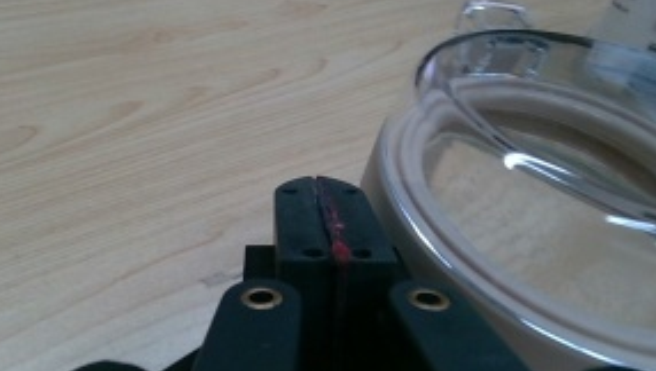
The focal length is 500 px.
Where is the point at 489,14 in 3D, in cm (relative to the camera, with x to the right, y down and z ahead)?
(12.1, -13.0, 39.9)

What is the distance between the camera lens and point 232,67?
0.919 feet

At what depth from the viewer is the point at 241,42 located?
302 millimetres

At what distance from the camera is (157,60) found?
0.889 ft

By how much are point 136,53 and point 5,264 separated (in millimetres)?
150

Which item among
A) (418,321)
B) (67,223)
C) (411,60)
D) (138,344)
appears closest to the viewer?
(418,321)

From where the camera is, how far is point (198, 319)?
6.52 inches

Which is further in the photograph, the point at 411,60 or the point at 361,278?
the point at 411,60

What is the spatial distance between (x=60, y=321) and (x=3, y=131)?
0.350ft

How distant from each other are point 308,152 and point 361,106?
5.3 centimetres

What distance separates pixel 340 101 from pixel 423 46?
0.320ft

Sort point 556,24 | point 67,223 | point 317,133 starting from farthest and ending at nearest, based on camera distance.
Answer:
point 556,24 → point 317,133 → point 67,223

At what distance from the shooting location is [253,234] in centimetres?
19.7

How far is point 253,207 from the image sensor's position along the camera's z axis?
0.681 ft

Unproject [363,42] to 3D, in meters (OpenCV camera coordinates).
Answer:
(0.022, -0.093, 0.331)

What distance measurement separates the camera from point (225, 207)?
0.670 ft

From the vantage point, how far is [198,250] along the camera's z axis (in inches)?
7.31

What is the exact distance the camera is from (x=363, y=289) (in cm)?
7.9

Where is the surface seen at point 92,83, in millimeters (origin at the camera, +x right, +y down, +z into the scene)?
(-122, -53, 245)

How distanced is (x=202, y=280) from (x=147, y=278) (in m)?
0.020

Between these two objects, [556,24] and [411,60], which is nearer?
[411,60]

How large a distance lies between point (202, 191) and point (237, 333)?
0.152 m
